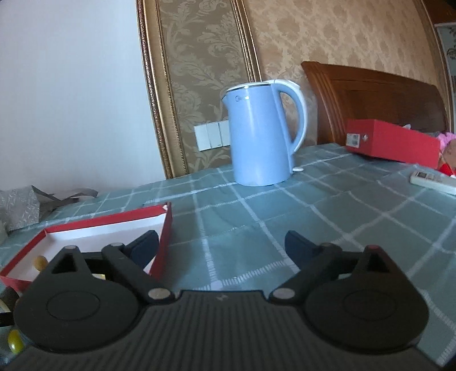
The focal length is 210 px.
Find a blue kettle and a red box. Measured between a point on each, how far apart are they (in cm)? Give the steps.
Blue kettle: at (263, 148), depth ≈ 46.6 cm
Red box: at (376, 138), depth ≈ 42.7 cm
Gap across the image ≈ 29.9 cm
Depth gap = 46.6 - 42.7 = 3.9 cm
Distance = √(gap across the image² + depth gap²) = √(29.9² + 3.9²) = 30.2 cm
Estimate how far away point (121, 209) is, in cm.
49.0
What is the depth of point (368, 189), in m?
0.34
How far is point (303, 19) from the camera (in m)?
0.75
